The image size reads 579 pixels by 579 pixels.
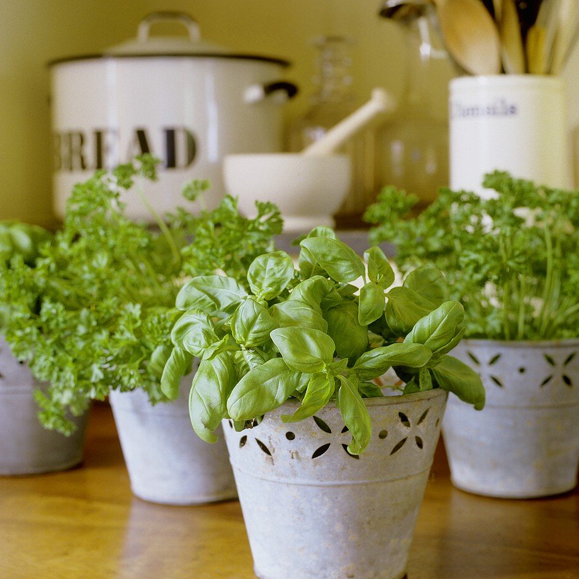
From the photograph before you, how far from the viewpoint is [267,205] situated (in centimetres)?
71

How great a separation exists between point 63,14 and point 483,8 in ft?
2.51

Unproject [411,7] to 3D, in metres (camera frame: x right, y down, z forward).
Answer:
(0.15, -0.34, 1.17)

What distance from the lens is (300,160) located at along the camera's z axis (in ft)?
3.63

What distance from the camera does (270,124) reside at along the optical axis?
1.35 m

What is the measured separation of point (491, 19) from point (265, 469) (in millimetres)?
588

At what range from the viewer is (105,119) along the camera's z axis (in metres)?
1.27

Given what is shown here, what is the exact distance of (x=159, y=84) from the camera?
4.12 feet

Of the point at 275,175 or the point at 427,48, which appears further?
the point at 427,48

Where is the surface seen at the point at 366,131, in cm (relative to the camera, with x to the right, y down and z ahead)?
(11, -23, 144)

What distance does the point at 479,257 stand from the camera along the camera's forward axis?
749 millimetres

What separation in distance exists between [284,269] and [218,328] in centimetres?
6

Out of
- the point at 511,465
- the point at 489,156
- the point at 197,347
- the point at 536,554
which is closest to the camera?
the point at 197,347

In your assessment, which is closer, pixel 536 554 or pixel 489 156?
pixel 536 554

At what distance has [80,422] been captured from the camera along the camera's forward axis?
0.93 meters

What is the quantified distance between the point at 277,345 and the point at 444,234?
1.11 feet

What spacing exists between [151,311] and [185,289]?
0.14 metres

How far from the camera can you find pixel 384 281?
0.61 meters

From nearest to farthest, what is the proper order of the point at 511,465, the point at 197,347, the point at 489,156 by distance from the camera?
the point at 197,347
the point at 511,465
the point at 489,156

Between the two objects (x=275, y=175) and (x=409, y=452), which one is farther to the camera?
(x=275, y=175)

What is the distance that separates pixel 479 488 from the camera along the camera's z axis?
836 mm

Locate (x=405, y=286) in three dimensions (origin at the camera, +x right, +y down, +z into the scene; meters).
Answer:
(0.08, 0.00, 0.65)

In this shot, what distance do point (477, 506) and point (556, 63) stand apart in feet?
1.54
